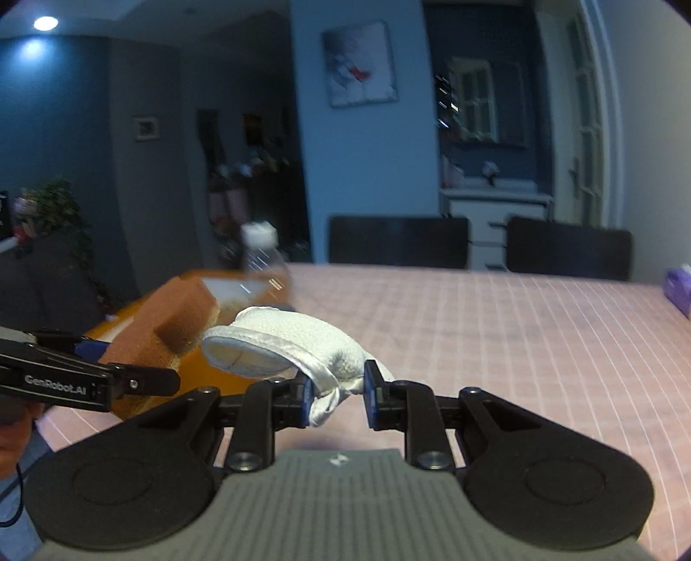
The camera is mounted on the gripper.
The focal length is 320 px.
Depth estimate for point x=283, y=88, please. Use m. 3.46 metres
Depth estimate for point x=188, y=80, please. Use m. 2.15 metres
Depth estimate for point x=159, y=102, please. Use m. 1.96 metres
